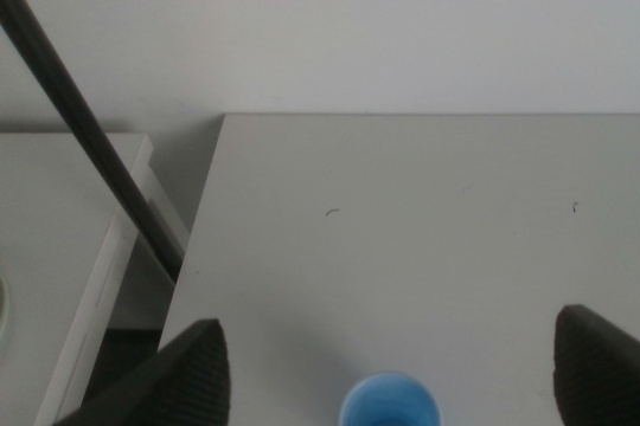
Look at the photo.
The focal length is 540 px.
Estimate the left/right move needed to align the gripper with the dark rod seen at [96, 141]. Answer in centimeters.

22.5 cm left.

Depth estimate for the dark rod seen at [96, 141], please. Answer in centimeters.

42.4 cm.

